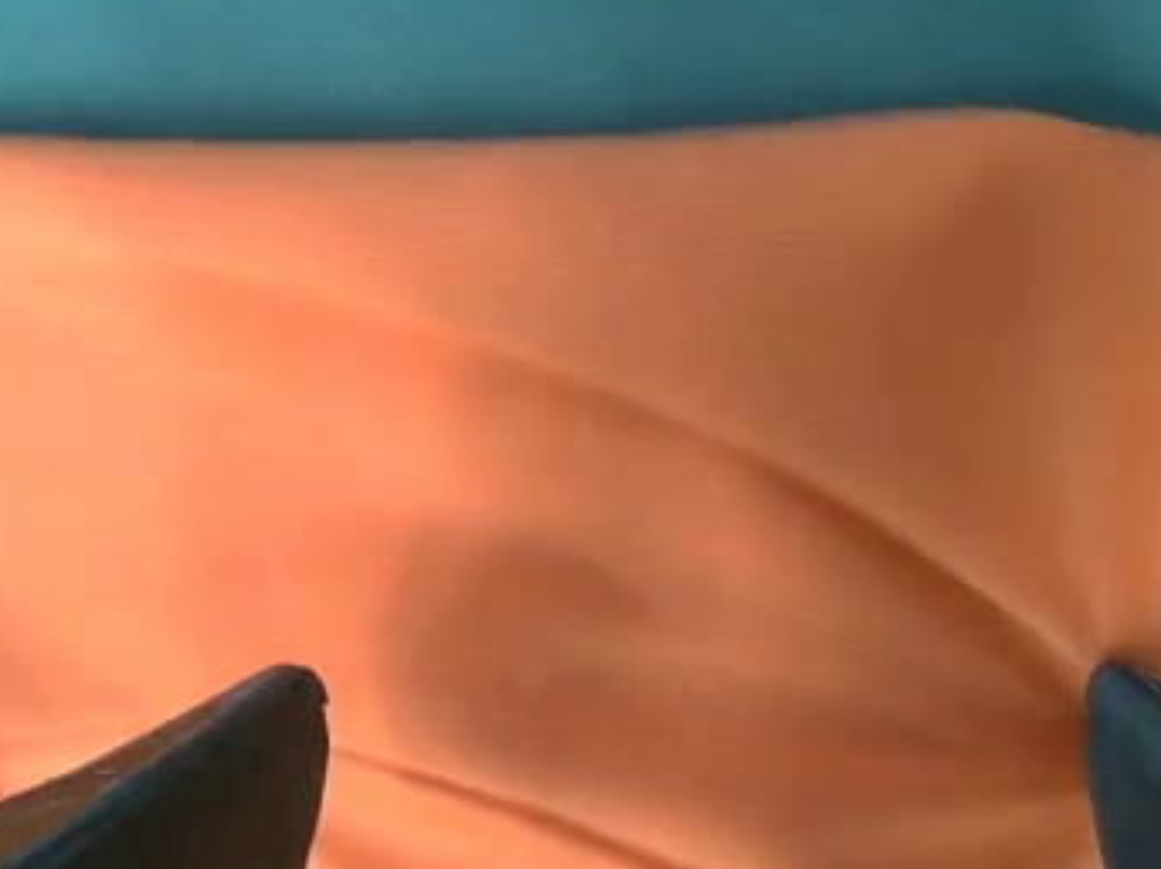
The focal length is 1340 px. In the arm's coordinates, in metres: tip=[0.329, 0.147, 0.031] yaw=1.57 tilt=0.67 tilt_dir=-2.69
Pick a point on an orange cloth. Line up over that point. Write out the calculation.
Orange cloth: at (704, 493)
Going straight down, the gripper lands at: (717, 678)
Error right in the image ≈ -0.002 m
Error up in the image ≈ 0.022 m
Image right, in the arm's axes = (cos(yaw), sin(yaw)) = (cos(1.57), sin(1.57)) = (0.001, 1.000)
Image up, in the arm's axes = (-sin(yaw), cos(yaw)) = (-1.000, 0.001)
Move = error right * image right + error up * image up = -0.002 * (0.001, 1.000) + 0.022 * (-1.000, 0.001) = (-0.022, -0.002) m
Target = tip + move = (0.329, 0.147) + (-0.022, -0.002) = (0.307, 0.145) m
Length of the move = sqrt((-0.022)^2 + (-0.002)^2) = 0.022 m
Lined up to begin with (within 0.02 m)? 0.022 >= 0.02, so no
